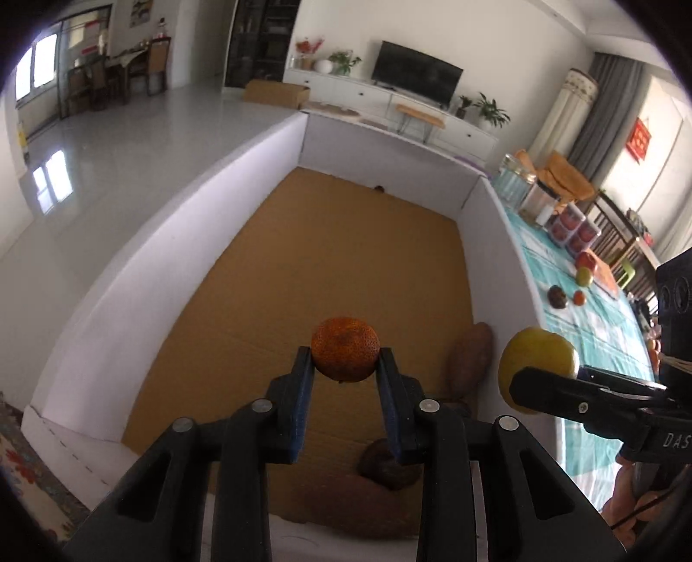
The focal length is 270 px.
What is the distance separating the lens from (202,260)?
0.212 m

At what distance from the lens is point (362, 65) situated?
2070 millimetres

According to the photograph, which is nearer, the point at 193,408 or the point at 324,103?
the point at 193,408

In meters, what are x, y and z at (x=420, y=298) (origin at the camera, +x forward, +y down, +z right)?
(0.280, 0.013, 0.084)

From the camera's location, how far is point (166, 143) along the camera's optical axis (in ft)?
4.900

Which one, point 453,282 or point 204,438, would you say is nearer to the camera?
point 204,438

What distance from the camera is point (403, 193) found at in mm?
399

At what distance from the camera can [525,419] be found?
0.468 feet

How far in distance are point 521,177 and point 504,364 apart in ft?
1.711

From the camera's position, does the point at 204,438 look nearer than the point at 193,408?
Yes

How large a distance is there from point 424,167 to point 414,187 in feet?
0.126

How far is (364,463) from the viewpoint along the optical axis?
155 mm

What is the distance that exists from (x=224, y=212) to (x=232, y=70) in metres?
3.300

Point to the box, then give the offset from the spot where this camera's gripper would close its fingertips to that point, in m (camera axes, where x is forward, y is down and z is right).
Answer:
(498, 225), offset (0.140, -0.107, 0.182)

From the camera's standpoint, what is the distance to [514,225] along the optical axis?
50.5 centimetres

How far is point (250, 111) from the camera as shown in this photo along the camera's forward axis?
2.032m

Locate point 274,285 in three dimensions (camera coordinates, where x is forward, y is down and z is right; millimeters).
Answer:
(244, -1, -63)

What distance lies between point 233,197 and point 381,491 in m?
0.272
